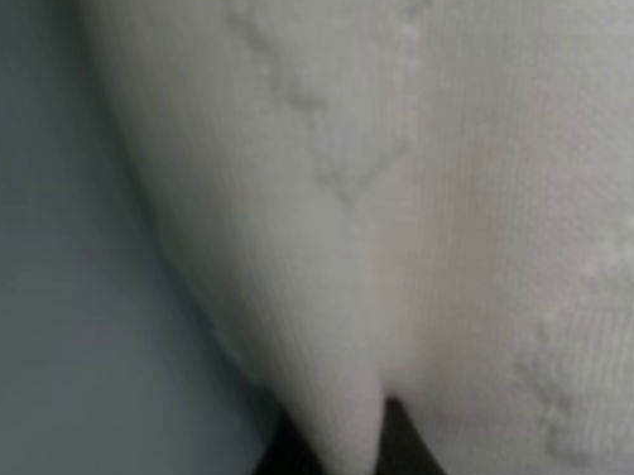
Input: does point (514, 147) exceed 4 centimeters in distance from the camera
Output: Yes.
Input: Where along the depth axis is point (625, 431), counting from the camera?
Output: 11.3 centimeters.
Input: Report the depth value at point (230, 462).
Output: 11.8 centimeters.
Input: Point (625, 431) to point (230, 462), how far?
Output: 5.8 centimeters.
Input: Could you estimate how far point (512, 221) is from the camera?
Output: 10.3 centimeters.
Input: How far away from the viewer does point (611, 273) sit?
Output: 10.4 centimeters.
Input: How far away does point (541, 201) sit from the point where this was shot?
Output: 10.2 centimeters.
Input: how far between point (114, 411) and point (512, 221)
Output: 6.3 centimeters.
